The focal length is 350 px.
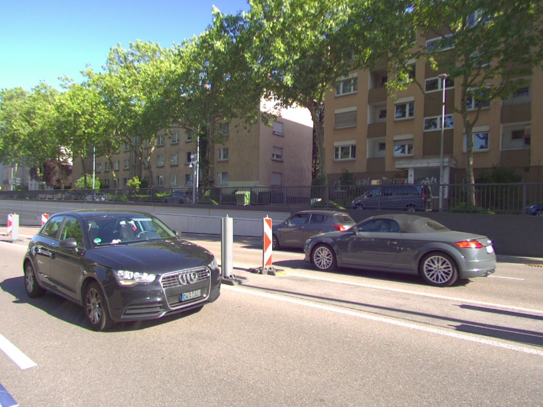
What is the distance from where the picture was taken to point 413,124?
26.6 meters

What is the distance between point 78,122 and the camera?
113ft

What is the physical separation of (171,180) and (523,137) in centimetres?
3803

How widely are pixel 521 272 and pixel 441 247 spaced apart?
1.23 meters

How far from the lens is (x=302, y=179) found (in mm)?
42723

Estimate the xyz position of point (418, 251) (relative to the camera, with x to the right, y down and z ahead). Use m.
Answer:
(2.84, 0.90, 6.93)

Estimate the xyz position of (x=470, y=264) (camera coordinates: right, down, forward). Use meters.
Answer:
(3.60, 1.07, 6.50)

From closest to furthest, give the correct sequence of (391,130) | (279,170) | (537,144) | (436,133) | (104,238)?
1. (104,238)
2. (537,144)
3. (436,133)
4. (391,130)
5. (279,170)

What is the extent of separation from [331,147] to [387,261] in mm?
24817

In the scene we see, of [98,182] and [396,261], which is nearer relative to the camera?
[396,261]

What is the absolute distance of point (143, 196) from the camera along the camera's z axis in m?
47.7

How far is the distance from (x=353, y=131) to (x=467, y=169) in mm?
9181

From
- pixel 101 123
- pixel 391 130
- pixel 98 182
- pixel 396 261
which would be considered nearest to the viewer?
pixel 396 261

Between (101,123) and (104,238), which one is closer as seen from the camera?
(104,238)

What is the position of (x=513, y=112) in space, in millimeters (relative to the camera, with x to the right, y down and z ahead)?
(15255, -5564, 22689)

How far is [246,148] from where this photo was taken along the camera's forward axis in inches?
1493

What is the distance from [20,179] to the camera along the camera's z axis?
7496cm

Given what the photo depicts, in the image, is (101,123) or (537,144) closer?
(537,144)

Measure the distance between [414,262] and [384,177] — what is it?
2209 centimetres

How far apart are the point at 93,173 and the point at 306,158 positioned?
40.5 meters

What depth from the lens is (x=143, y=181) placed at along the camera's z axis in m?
49.1

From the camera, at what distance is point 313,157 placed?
49.0 meters

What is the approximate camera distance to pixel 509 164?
22761mm
